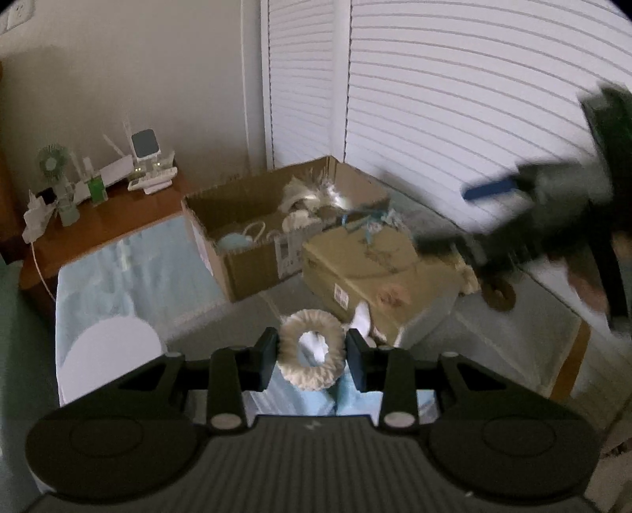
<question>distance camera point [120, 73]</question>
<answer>59.7 centimeters.</answer>
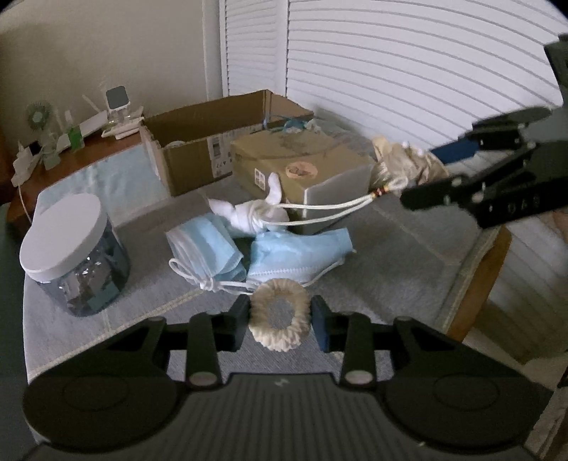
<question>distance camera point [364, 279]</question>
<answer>22.3 centimeters.</answer>
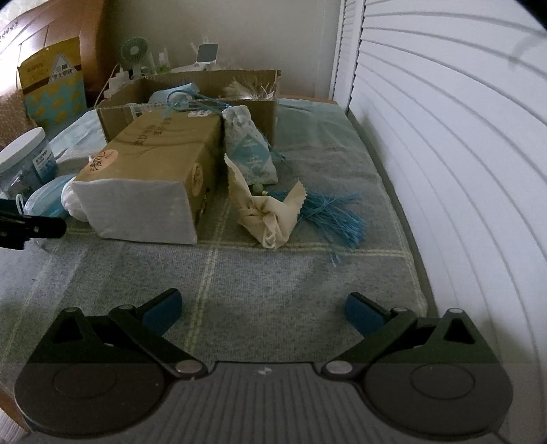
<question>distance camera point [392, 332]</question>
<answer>7.0 centimeters.</answer>
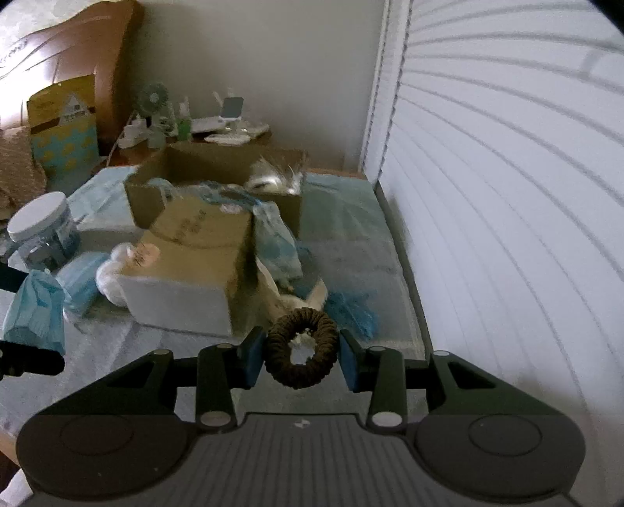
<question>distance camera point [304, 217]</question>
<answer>37.8 centimeters.</answer>
